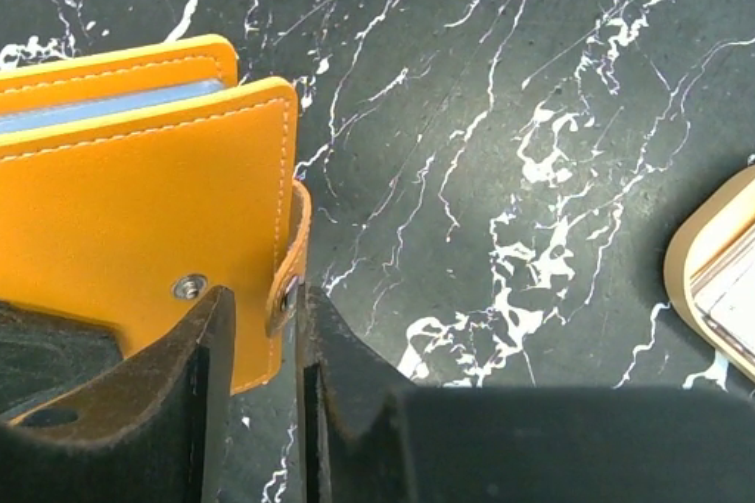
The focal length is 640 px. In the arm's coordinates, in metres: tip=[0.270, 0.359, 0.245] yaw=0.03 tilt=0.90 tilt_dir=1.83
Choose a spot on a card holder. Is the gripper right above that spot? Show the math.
Card holder: at (87, 217)
Going straight down, the gripper lands at: (267, 296)
Offset right in the picture ≈ -0.023 m
Offset up in the picture ≈ 0.020 m
Picture right, in the arm's axes = (cos(yaw), sin(yaw)) = (cos(0.03), sin(0.03)) = (1.000, 0.030)
Picture up, in the arm's axes = (-sin(yaw), cos(yaw)) = (-0.030, 1.000)
Move = offset right · picture right + offset up · picture up = -0.023 · (1.000, 0.030) + 0.020 · (-0.030, 1.000) = (-0.024, 0.019) m
Target = tip + move = (0.270, 0.359) + (-0.024, 0.019) = (0.246, 0.378) m
Length of the move = √((-0.024)² + 0.019²) = 0.031 m
Lined up (within 0.02 m)? 0.031 ≥ 0.02, so no
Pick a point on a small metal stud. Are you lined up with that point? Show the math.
Small metal stud: at (190, 283)
Going straight down, the gripper lands at: (267, 296)
Offset right in the picture ≈ -0.014 m
Offset up in the picture ≈ 0.004 m
Picture right, in the arm's axes = (cos(yaw), sin(yaw)) = (cos(0.03), sin(0.03)) = (1.000, 0.030)
Picture up, in the arm's axes = (-sin(yaw), cos(yaw)) = (-0.030, 1.000)
Move = offset right · picture right + offset up · picture up = -0.014 · (1.000, 0.030) + 0.004 · (-0.030, 1.000) = (-0.014, 0.004) m
Target = tip + move = (0.270, 0.359) + (-0.014, 0.004) = (0.256, 0.363) m
Length of the move = √((-0.014)² + 0.004²) = 0.015 m
Lined up (within 0.02 m)? 0.015 < 0.02, so yes
